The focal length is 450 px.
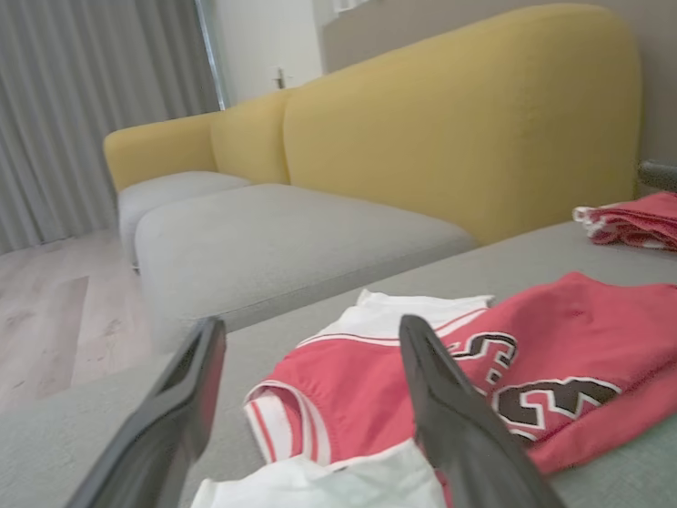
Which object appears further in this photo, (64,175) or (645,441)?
(64,175)

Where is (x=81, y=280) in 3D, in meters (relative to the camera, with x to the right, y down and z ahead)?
(-1.228, 0.125, 2.037)

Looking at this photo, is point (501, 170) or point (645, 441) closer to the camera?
point (645, 441)

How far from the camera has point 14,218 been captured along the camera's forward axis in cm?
302.9

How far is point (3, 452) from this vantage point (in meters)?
0.29

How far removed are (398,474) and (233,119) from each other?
220.4 centimetres

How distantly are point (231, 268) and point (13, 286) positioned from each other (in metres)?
2.07

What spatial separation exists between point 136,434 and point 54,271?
268.2 cm

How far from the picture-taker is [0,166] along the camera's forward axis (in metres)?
2.94

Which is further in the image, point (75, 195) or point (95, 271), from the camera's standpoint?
point (75, 195)

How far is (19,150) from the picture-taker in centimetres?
297.7

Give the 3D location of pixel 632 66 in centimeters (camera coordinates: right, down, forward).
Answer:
(49.1, -31.2, 78.6)

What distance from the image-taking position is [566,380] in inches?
10.04

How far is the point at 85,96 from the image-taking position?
3104mm

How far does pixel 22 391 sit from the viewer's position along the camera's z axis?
111.8 cm

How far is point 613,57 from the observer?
761 millimetres

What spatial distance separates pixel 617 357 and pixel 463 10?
3.712ft

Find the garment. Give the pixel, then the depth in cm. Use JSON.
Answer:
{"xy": [546, 358], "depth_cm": 27.8}
